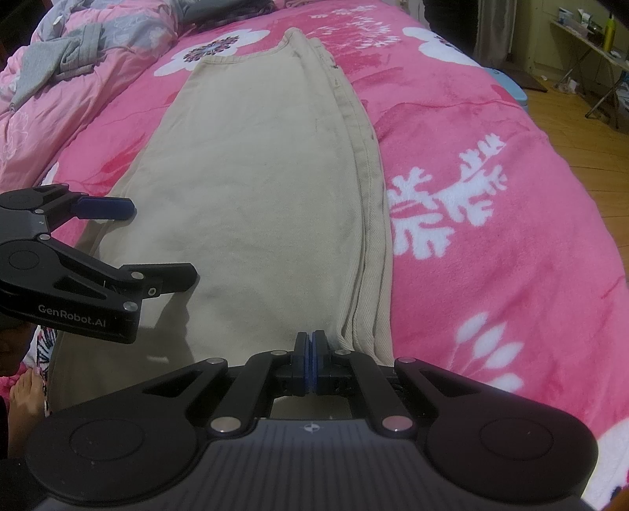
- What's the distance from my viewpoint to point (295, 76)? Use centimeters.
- 25.8 cm
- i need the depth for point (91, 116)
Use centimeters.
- 40.2 cm
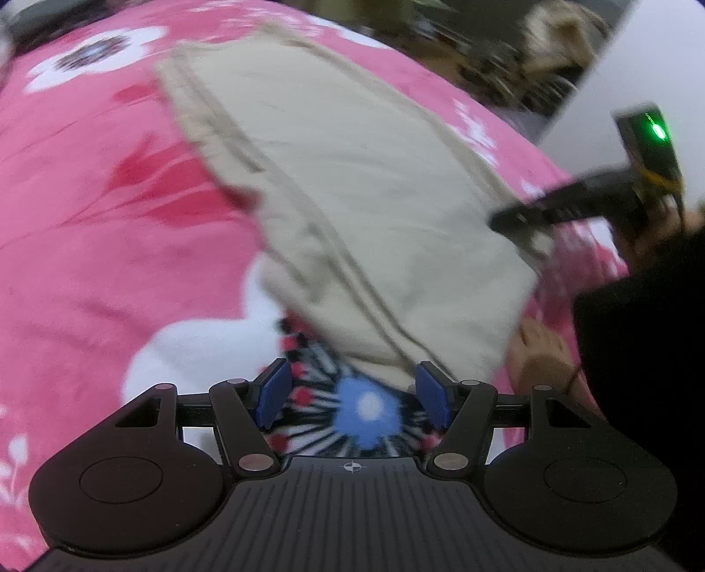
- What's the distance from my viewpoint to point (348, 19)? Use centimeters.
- 168.2 cm
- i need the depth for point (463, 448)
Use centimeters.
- 6.6 cm
